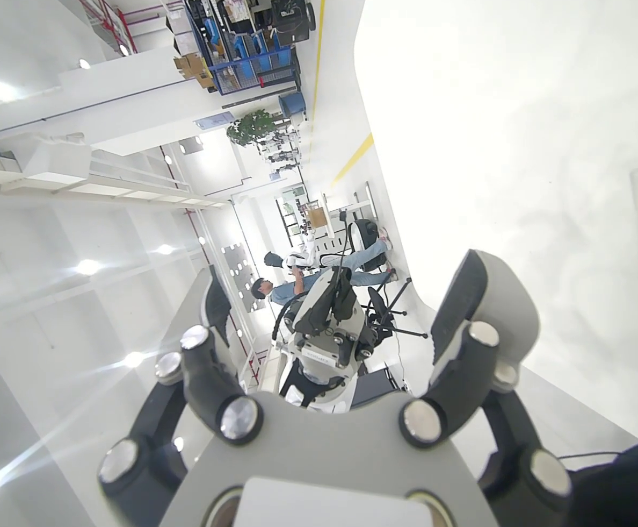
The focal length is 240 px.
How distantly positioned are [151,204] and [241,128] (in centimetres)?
278.5

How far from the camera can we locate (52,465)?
324.7 centimetres

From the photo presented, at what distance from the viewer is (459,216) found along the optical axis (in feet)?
1.057

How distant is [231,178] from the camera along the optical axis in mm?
6654

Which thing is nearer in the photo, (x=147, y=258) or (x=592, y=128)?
(x=592, y=128)

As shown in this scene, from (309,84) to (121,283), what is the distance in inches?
188.80

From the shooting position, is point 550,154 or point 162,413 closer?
point 162,413

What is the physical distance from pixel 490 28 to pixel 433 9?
9.4 centimetres

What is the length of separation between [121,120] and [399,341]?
5884mm

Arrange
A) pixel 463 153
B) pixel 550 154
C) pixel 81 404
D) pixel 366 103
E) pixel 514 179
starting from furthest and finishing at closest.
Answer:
pixel 81 404
pixel 366 103
pixel 463 153
pixel 514 179
pixel 550 154

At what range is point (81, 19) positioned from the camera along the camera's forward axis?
4618 mm

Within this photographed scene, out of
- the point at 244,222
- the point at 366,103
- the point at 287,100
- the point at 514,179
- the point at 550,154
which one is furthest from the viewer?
the point at 244,222

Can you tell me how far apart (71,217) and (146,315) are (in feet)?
6.662

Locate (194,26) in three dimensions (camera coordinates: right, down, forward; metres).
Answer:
(-1.949, -3.761, 3.688)

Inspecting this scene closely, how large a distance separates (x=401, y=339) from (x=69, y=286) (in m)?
5.060

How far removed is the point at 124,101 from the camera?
4123 millimetres

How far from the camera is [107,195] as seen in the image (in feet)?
16.440

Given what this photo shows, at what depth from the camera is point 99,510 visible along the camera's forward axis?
341.7 centimetres

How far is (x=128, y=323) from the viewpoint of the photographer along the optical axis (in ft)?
14.587

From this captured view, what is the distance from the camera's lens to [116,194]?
5.106 metres

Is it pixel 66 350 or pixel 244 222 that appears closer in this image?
pixel 66 350

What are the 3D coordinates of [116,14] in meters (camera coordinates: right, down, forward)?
(-4.232, -5.244, 4.963)

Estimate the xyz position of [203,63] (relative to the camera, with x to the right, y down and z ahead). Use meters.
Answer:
(-1.849, -3.257, 3.809)
